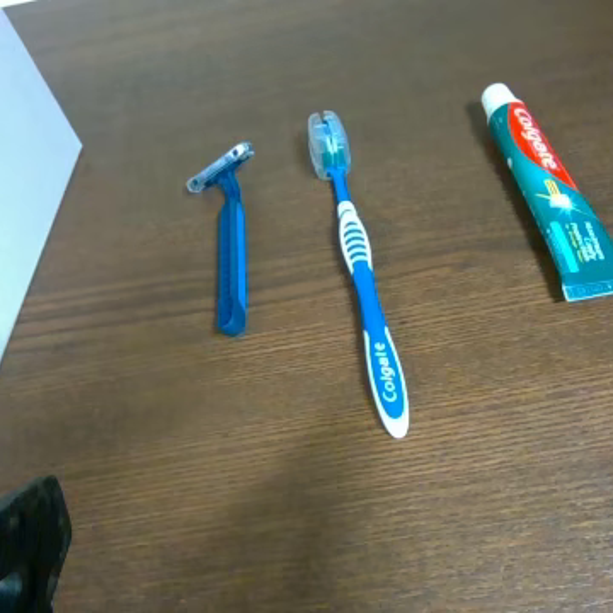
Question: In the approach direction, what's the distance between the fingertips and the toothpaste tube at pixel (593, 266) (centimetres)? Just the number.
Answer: 15.8

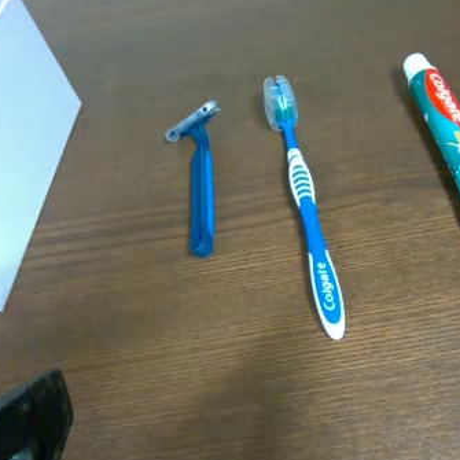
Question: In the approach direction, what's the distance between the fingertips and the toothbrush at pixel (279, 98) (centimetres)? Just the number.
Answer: 24.3

